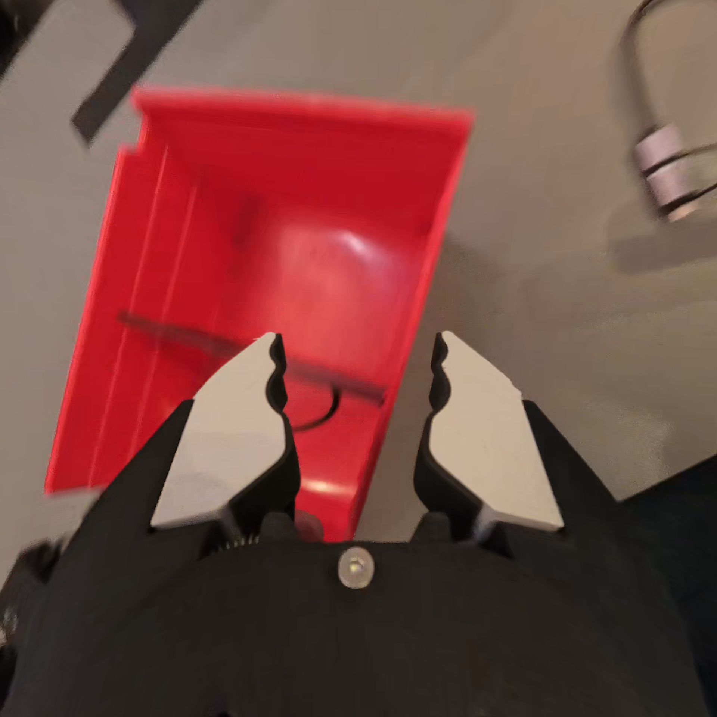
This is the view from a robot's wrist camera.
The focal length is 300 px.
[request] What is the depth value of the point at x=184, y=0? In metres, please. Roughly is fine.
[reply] about 0.31 metres
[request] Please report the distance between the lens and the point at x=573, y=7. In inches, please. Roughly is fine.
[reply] about 8 inches
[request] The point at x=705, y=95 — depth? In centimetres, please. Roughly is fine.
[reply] about 19 centimetres
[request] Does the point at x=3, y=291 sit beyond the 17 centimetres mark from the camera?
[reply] yep
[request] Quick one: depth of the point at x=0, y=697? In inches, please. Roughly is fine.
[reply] about 14 inches
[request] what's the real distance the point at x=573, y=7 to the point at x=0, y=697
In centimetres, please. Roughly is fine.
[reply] about 90 centimetres
